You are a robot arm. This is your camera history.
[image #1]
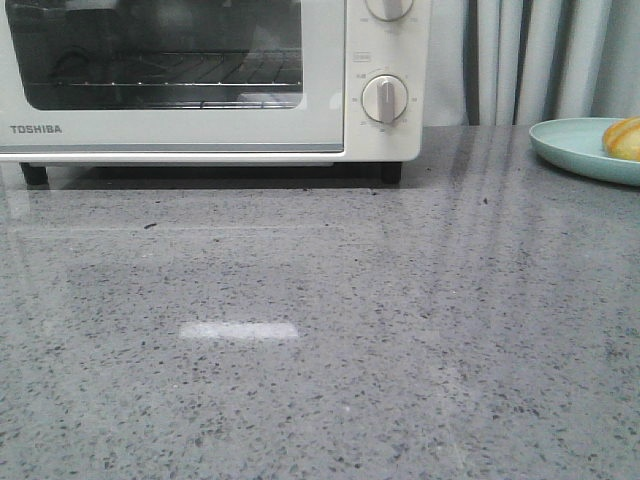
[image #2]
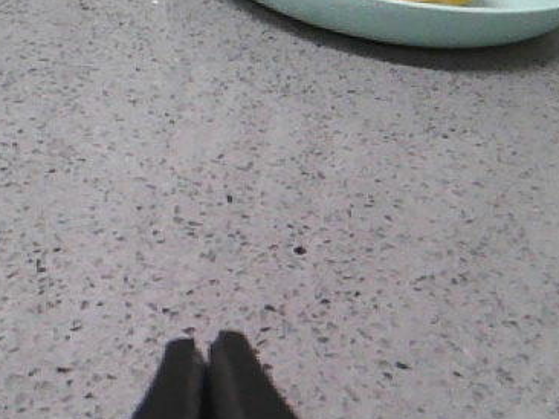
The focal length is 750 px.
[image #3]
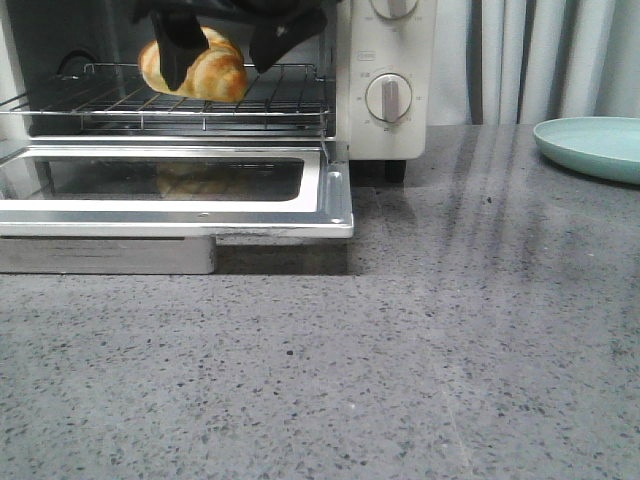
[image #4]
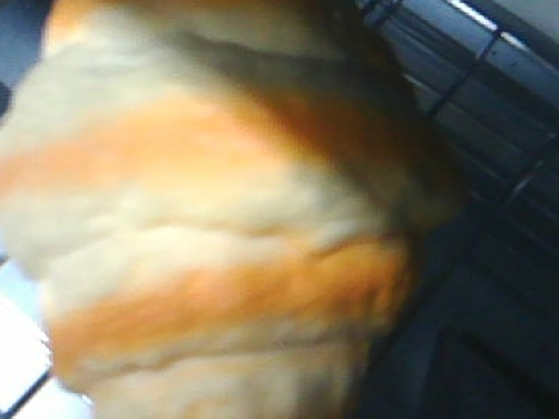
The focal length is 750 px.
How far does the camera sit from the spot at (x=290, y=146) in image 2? Along the camera's viewing axis, the spot at (x=290, y=146) in image 2 is 24.5cm out.
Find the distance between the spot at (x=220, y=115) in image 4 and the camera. From where the picture was taken, the spot at (x=220, y=115) in image 4 is about 10.9cm away.
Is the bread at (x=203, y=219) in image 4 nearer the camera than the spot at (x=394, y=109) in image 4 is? Yes.
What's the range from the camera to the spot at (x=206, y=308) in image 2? The spot at (x=206, y=308) in image 2 is at a depth of 18.3cm.
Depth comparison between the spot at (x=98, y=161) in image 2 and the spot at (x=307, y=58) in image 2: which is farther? In terms of distance to the camera, between the spot at (x=98, y=161) in image 2 and the spot at (x=307, y=58) in image 2 the larger belongs to the spot at (x=307, y=58) in image 2.
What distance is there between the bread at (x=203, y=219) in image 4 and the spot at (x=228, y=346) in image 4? As the crow flies, the bread at (x=203, y=219) in image 4 to the spot at (x=228, y=346) in image 4 is 1.9cm.
